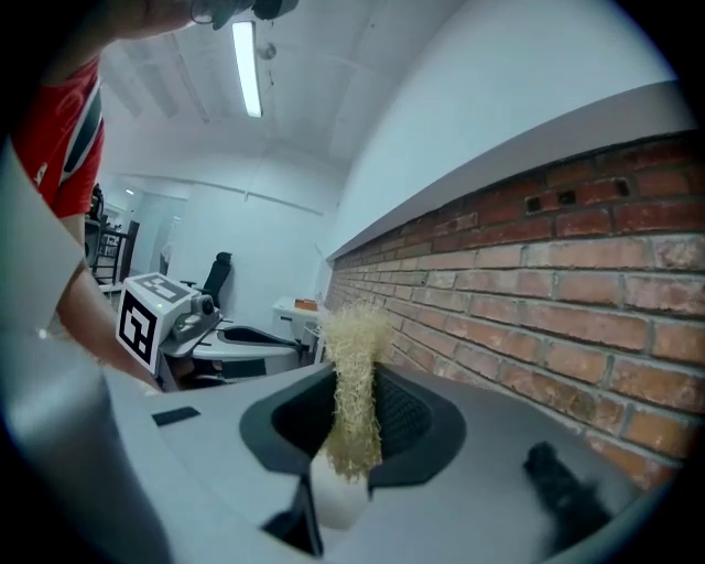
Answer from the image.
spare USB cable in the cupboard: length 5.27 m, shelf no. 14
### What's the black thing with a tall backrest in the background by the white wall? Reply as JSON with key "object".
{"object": "office chair"}

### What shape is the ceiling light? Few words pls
Long, thin rectangle

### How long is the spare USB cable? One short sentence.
The spare USB cable is 5.27 m long.

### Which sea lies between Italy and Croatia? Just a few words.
The Adriatic Sea

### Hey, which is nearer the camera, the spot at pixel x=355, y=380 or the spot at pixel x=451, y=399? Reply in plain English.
The spot at pixel x=451, y=399, it seems.

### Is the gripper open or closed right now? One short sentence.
It's hard to tell from this view whether the gripper is open or closed.

